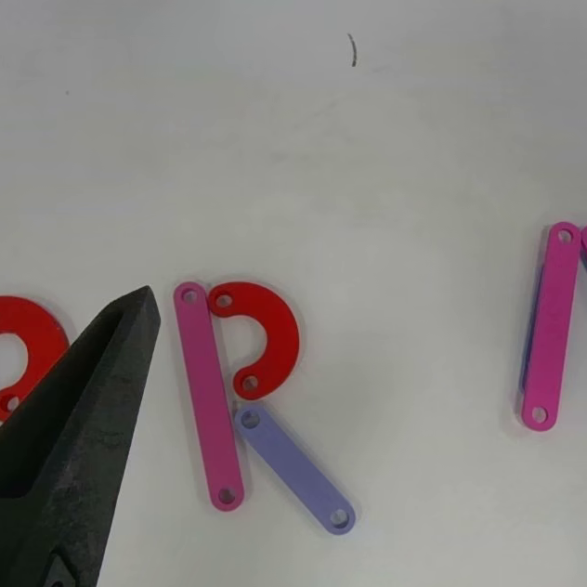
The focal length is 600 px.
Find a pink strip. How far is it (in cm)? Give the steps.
Position in the image: (202, 368)
Opposite edges: (188, 283), (229, 510)
Span in the image = √((229 - 188)² + (510 - 283)²) = 231 px
Physical span ≈ 13.1 cm
Distance from the camera = focal length · physical span / span in the image = 600 · 13.1 / 231 = 34.0 cm
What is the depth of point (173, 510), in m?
0.319
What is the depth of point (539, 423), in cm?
33.9
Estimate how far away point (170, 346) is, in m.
0.342
